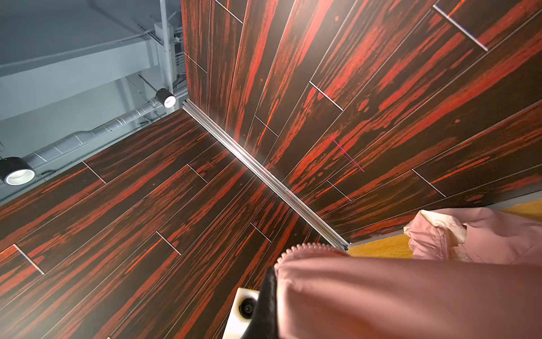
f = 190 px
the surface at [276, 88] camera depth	56.3 cm
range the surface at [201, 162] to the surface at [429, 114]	74.7 cm
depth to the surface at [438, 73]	35.2 cm
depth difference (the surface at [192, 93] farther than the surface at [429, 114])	42.4 cm
